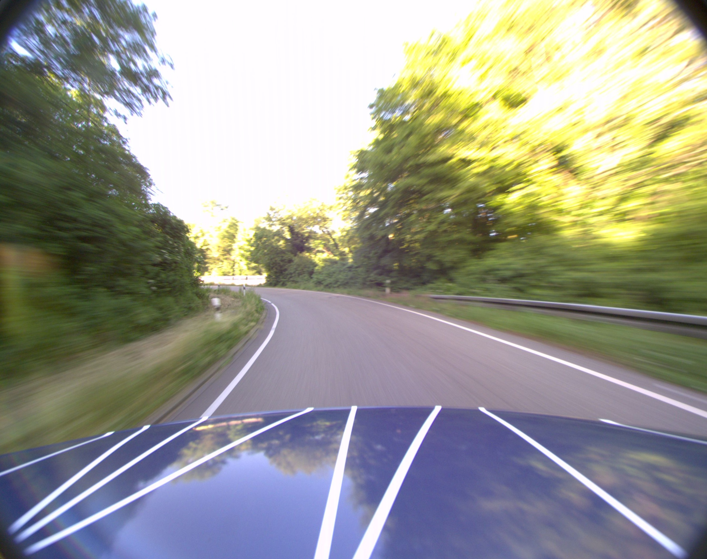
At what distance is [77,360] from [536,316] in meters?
10.7

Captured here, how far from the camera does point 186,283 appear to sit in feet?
46.8

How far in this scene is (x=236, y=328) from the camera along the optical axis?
7.43 meters

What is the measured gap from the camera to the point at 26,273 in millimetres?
5846

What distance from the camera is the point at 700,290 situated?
5.94 meters

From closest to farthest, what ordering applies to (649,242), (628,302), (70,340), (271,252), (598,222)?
(70,340) → (628,302) → (649,242) → (598,222) → (271,252)

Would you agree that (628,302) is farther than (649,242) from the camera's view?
No

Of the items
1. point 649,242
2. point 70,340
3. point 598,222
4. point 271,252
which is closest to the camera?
point 70,340

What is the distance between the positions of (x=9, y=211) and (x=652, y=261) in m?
15.8

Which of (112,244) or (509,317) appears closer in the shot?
(509,317)

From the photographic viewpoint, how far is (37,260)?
5982 mm

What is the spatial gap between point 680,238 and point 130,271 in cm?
1677

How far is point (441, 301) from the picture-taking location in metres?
9.79

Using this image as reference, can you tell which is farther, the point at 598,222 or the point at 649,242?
the point at 598,222

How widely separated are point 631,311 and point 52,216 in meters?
14.8

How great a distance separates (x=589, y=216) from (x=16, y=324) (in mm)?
16181

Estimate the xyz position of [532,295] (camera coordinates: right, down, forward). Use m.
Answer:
(5.56, 0.40, 7.77)

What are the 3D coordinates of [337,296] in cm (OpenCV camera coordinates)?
(-133, 108, 1903)

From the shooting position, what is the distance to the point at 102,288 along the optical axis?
8038 millimetres

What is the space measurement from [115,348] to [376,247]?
14598mm

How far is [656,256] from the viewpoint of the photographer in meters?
6.48

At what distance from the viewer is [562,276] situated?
275 inches

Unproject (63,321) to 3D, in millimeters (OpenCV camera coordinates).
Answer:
(-7438, 991, 6345)
